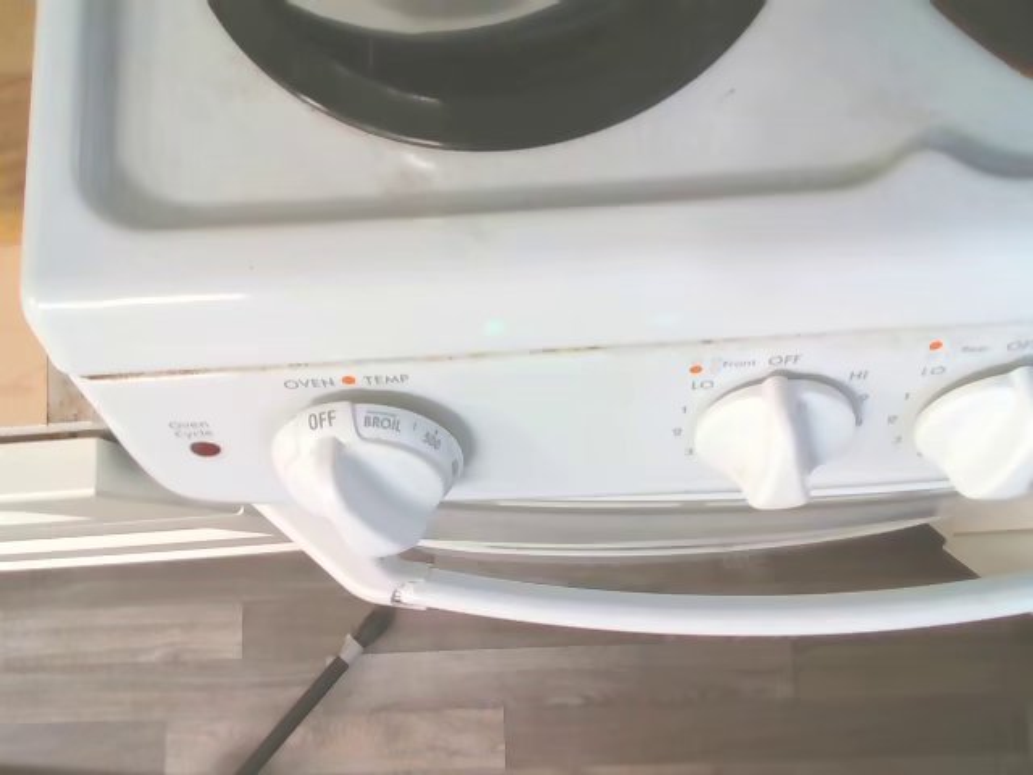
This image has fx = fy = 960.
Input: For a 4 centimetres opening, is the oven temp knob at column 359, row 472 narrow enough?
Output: No
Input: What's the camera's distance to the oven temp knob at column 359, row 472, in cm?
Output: Roughly 29.5 centimetres
